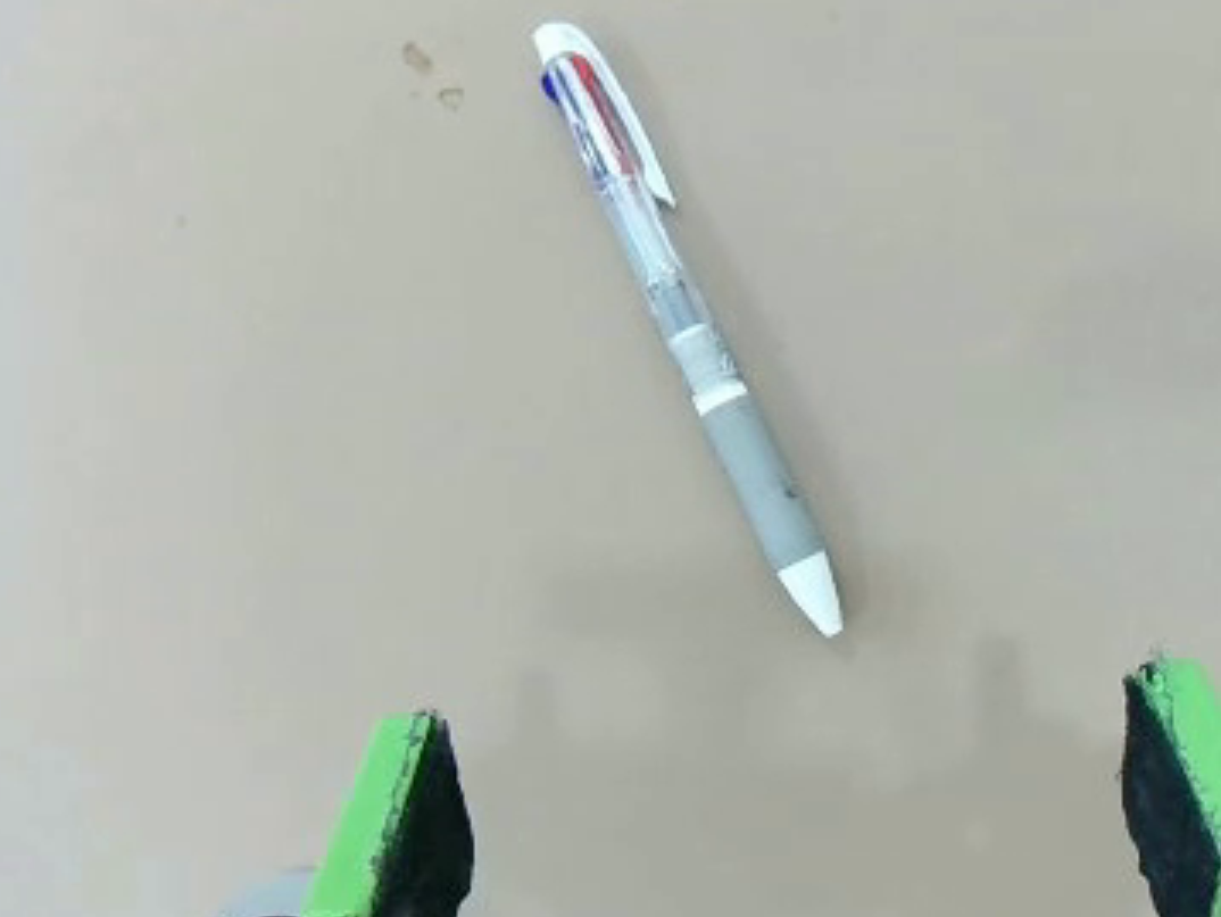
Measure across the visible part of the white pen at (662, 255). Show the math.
True span: about 14.2 cm
Opposite edges: (555, 26), (838, 631)
Span in the image = sqrt((838 - 555)^2 + (631 - 26)^2) = 668 px
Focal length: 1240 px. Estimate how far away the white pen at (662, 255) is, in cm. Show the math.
Depth = focal length * true span / span in the image = 1240 * 14.2 / 668 = 26.4 cm
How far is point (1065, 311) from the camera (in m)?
0.243
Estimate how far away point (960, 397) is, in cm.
24.5
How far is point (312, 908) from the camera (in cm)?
10.3
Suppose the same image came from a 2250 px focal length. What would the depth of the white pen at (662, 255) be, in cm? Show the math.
Depth = focal length * true span / span in the image = 2250 * 14.2 / 668 = 47.8 cm
